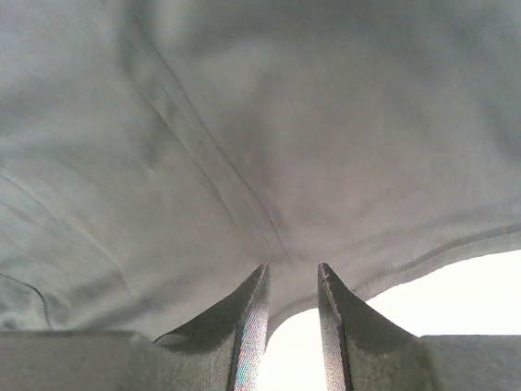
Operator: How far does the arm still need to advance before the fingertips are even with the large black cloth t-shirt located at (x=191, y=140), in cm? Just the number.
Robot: 5.1
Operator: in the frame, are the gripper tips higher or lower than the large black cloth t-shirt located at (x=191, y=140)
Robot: lower
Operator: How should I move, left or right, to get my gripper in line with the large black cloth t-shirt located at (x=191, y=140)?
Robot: left
